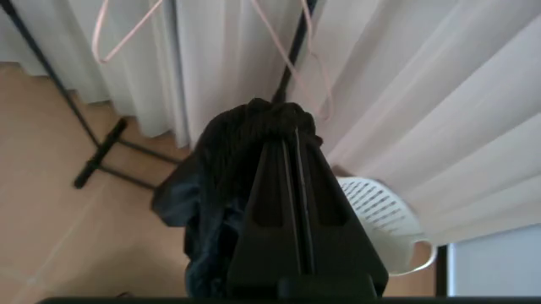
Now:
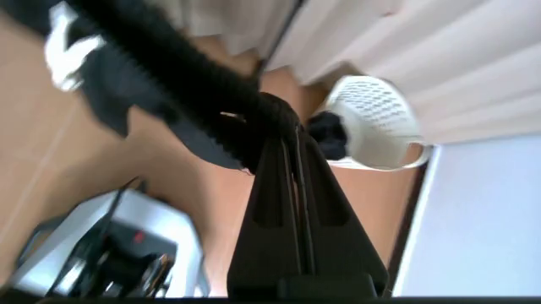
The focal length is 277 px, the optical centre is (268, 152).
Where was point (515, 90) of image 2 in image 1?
[500, 180]
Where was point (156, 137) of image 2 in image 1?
[152, 248]
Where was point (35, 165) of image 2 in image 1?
[22, 284]
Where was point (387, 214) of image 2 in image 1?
out of view
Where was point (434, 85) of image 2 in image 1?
[423, 181]
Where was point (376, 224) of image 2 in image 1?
out of view
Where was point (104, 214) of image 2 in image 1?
out of view
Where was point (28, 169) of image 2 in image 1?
[12, 289]
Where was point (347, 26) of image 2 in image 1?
[328, 134]
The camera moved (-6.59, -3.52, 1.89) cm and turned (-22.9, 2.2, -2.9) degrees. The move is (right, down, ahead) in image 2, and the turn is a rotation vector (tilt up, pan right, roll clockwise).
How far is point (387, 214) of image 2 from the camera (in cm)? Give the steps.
Same point in image 1: out of view, so can't triangulate
Depth by eye ~ 146.9 cm
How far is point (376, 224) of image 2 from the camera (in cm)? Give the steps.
Same point in image 1: out of view, so can't triangulate
Depth by eye ~ 144.8 cm
